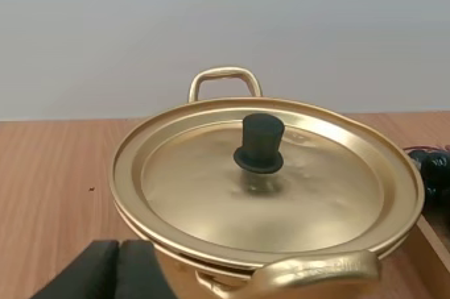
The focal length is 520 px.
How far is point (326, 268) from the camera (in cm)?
19.5
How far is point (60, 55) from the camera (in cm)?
45.8
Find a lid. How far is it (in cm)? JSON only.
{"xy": [239, 183], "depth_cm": 26.8}
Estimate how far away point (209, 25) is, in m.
0.450
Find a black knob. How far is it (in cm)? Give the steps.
Pixel: (260, 156)
Endpoints: (258, 173), (260, 114)
Apparent size = √((260 − 258)² + (173 − 114)²) = 59 px
Real size ≈ 3.2 cm
Depth = focal length × real size / apparent size = 520 × 3.2 / 59 = 28.2 cm
